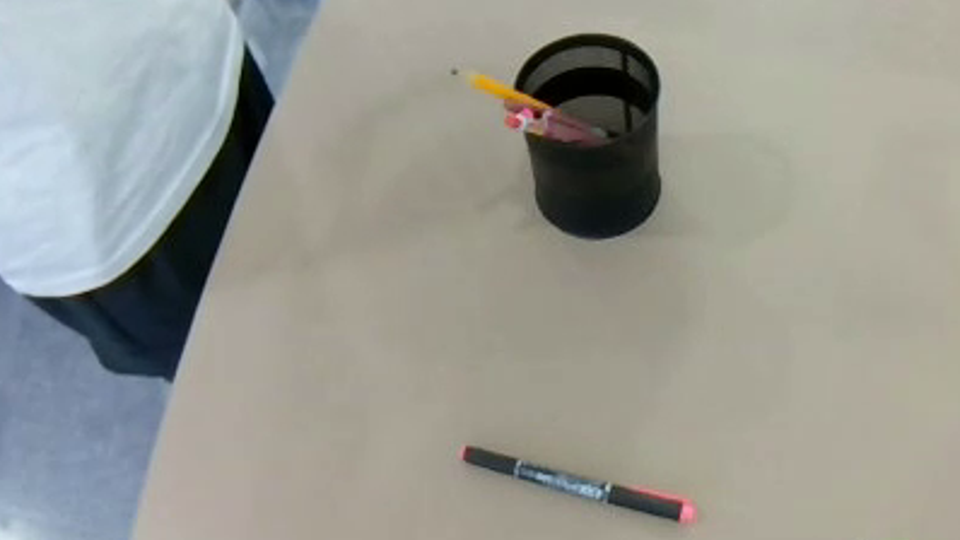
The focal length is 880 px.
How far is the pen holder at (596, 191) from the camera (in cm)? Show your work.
Actual size ~ 12.4 cm
Edges: (587, 34), (587, 237)
Size in the image = 237 - 34 = 203 px
Distance = focal length * actual size / size in the image = 880 * 12.4 / 203 = 53.8 cm
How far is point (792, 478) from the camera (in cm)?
48.3
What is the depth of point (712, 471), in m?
0.49
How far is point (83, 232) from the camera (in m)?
0.59
